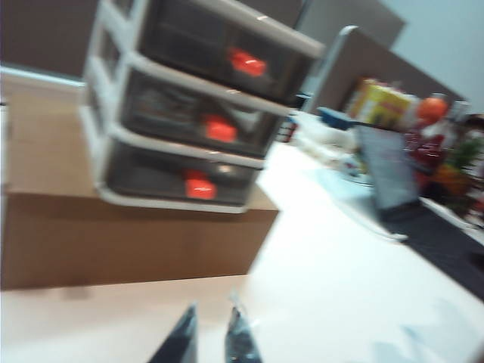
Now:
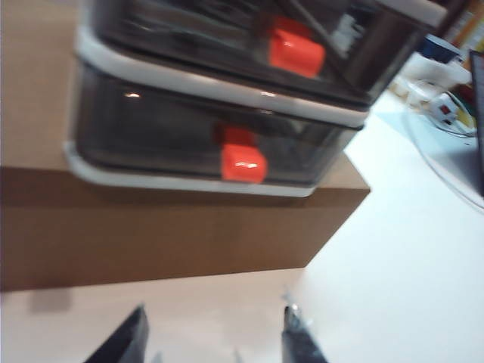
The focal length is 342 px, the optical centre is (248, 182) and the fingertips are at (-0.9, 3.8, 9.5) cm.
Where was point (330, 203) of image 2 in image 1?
[255, 219]
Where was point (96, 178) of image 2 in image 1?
[117, 201]
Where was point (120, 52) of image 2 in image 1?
[133, 132]
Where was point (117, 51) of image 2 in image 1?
[131, 131]
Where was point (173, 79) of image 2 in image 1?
[159, 145]
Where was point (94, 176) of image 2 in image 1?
[116, 200]
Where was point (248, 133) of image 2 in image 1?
[200, 173]
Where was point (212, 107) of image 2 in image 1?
[181, 158]
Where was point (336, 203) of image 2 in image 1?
[259, 219]
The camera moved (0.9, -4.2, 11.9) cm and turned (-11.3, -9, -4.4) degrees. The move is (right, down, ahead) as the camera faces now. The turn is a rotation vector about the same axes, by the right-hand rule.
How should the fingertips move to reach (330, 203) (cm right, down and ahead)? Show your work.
Same point in image 1: (255, 219)
Lens distortion: small
Without the rotation = (255, 219) rotated by (11.3, 9, 4.4) degrees = (309, 154)
Shift in y = 154 − 203 = -49 px
Pixels from centre = 154 − 182 = -28 px
Depth = (focal length × move down − pixels from centre × move ahead) / shift = (342 × (-4.2) − (-28) × 11.9) / (-49) = (-1436.4 − (-333.2)) / (-49) = -1103.2 / (-49) = 22.5 cm
Right of the camera = (x − centre x) × depth / focal length = (330 − 248) × 22.5 / 342 = 5.4 cm
Down from the camera = (y − centre y) × depth / focal length = (203 − 182) × 22.5 / 342 = 1.4 cm
From the fingertips = (right, down, depth) − fingertips = (5.4, 1.4, 22.5) − (-0.9, 3.8, 9.5) = (6.3, -2.4, 13.0) cm
Between the fingers? no
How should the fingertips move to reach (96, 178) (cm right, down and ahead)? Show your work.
Same point in image 1: (117, 201)
Lens distortion: small
Without the rotation = (117, 201) rotated by (11.3, 9, 4.4) degrees = (176, 126)
Shift in x = 176 − 96 = 80 px
Pixels from centre = 176 − 248 = -72 px
Depth = (focal length × move right − pixels from centre × move ahead) / shift = (342 × 0.9 − (-72) × 11.9) / 80 = (307.8 − (-856.8)) / 80 = 1164.6 / 80 = 14.6 cm
Right of the camera = (x − centre x) × depth / focal length = (96 − 248) × 14.6 / 342 = -6.5 cm
Down from the camera = (y − centre y) × depth / focal length = (178 − 182) × 14.6 / 342 = -0.2 cm
From the fingertips = (right, down, depth) − fingertips = (-6.5, -0.2, 14.6) − (-0.9, 3.8, 9.5) = (-5.6, -4.0, 5.1) cm
Between the fingers? no
